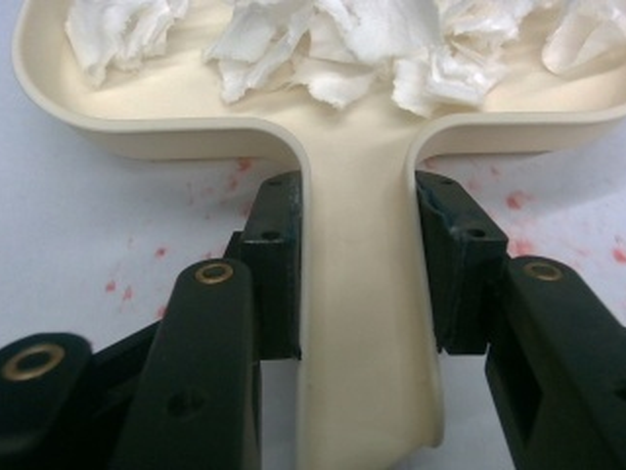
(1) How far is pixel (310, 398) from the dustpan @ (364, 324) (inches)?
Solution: 0.8 in.
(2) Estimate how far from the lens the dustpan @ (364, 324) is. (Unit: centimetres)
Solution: 9.5 cm.
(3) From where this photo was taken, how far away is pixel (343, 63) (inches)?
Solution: 4.4 in.
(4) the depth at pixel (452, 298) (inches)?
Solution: 2.9 in.
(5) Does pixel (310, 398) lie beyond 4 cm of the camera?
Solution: Yep.
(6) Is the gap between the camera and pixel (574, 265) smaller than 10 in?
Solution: Yep.
